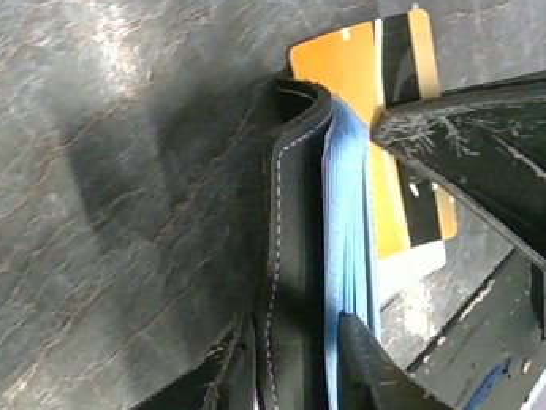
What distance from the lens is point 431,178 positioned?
0.218 m

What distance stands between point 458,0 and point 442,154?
0.319 ft

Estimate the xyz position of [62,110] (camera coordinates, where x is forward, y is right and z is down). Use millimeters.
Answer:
(143, -47, -21)

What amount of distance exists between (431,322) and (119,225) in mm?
185

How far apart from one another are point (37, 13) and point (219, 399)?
9.3cm

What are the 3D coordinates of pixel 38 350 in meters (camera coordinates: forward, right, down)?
(0.144, -0.054, 0.034)

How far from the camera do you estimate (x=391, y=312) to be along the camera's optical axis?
0.261m

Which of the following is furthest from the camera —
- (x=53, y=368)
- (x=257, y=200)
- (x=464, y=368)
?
(x=464, y=368)

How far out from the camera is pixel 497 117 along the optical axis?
201mm

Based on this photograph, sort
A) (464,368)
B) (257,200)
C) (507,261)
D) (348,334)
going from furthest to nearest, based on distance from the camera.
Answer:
1. (507,261)
2. (464,368)
3. (257,200)
4. (348,334)

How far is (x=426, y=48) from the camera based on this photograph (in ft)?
0.684

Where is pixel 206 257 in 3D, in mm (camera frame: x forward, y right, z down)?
(179, -19, 15)

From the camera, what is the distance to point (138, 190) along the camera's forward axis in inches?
6.28

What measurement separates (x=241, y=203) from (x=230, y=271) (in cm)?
2.1

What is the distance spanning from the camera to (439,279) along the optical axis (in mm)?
293

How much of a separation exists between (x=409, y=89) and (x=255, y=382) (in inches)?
4.81

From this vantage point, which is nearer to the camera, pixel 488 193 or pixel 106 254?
pixel 106 254

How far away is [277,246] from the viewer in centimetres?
14.2

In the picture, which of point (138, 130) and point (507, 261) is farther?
point (507, 261)

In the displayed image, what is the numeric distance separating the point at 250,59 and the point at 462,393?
0.765 ft

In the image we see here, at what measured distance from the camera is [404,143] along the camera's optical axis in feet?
0.711

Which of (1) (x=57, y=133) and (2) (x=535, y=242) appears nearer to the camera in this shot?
(1) (x=57, y=133)

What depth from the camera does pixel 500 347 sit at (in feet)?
1.179
